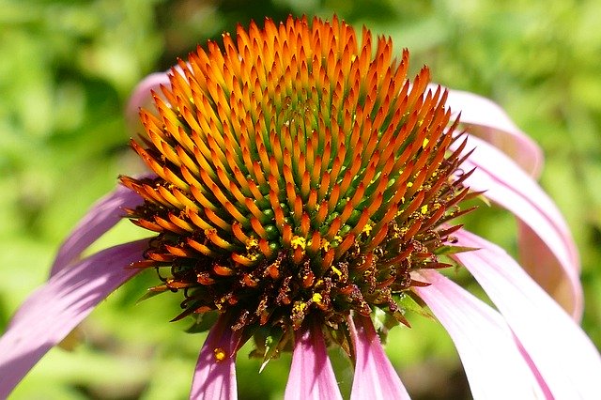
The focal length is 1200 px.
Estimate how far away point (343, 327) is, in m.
0.114
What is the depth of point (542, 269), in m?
0.135
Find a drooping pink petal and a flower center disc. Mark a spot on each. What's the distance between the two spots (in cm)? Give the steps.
Drooping pink petal: at (533, 216), depth ≈ 12.8 cm
Flower center disc: at (296, 176), depth ≈ 11.8 cm
Offset in the image plane ≈ 2.5 cm
Depth offset = 12.8 - 11.8 = 1.0 cm
Straight-line distance = sqrt(offset in the image plane^2 + depth offset^2) = sqrt(2.5^2 + 1.0^2) = 2.7 cm
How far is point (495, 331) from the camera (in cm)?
11.5
